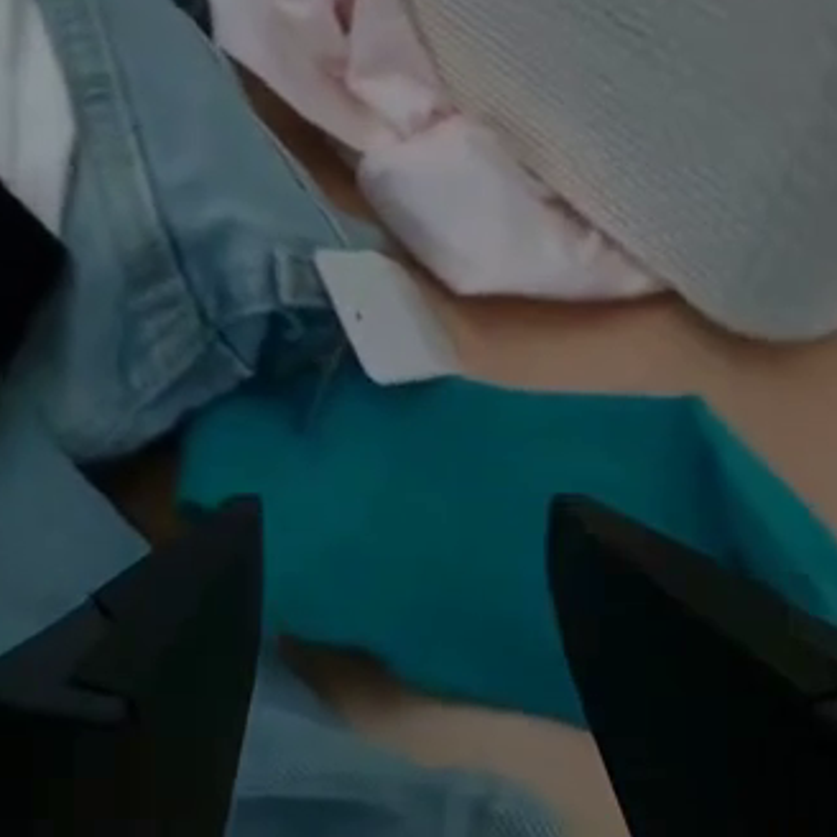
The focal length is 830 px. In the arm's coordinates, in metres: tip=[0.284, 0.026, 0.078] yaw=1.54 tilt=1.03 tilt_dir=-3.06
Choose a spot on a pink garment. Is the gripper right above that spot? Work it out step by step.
Pink garment: at (310, 19)
Where the gripper would land: (448, 707)
Gap right in the image ~ -0.022 m
Gap up in the image ~ 0.199 m
Image right, in the arm's axes = (cos(yaw), sin(yaw)) = (cos(1.54), sin(1.54)) = (0.031, 1.000)
Image up, in the arm's axes = (-sin(yaw), cos(yaw)) = (-1.000, 0.031)
Move = gap right * image right + gap up * image up = -0.022 * (0.031, 1.000) + 0.199 * (-1.000, 0.031) = (-0.200, -0.016) m
New position = tip + move = (0.284, 0.026) + (-0.200, -0.016) = (0.084, 0.010) m
Length of the move = sqrt((-0.200)**2 + (-0.016)**2) = 0.201 m
Lined up (within 0.02 m)? 0.201 >= 0.02, so no
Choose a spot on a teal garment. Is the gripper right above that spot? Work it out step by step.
Teal garment: at (407, 478)
Where the gripper would land: (448, 707)
Gap right in the image ~ -0.004 m
Gap up in the image ~ 0.047 m
Image right, in the arm's axes = (cos(yaw), sin(yaw)) = (cos(1.54), sin(1.54)) = (0.031, 1.000)
Image up, in the arm's axes = (-sin(yaw), cos(yaw)) = (-1.000, 0.031)
Move = gap right * image right + gap up * image up = -0.004 * (0.031, 1.000) + 0.047 * (-1.000, 0.031) = (-0.047, -0.003) m
New position = tip + move = (0.284, 0.026) + (-0.047, -0.003) = (0.237, 0.023) m
Length of the move = sqrt((-0.047)**2 + (-0.003)**2) = 0.047 m
Lined up (within 0.02 m)? 0.047 >= 0.02, so no
